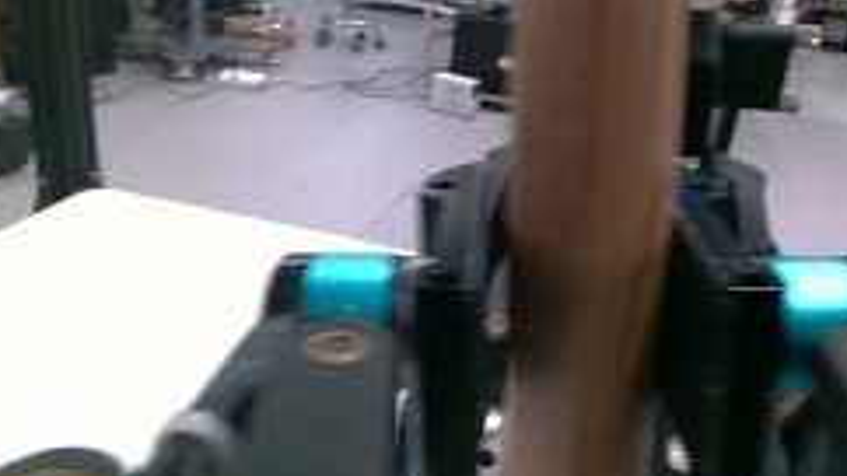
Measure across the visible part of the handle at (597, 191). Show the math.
Actual span ≈ 1.9 cm
Opposite edges: (509, 186), (674, 196)
Apparent span = √((674 − 509)² + (196 − 186)²) = 165 px
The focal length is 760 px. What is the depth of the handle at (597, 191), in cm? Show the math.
Depth = focal length × actual span ÷ apparent span = 760 × 1.9 ÷ 165 = 8.8 cm
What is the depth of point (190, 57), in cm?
326.6
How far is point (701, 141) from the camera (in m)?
0.175
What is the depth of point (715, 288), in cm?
7.7
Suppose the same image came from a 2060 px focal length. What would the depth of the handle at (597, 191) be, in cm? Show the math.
Depth = focal length × actual span ÷ apparent span = 2060 × 1.9 ÷ 165 = 23.7 cm
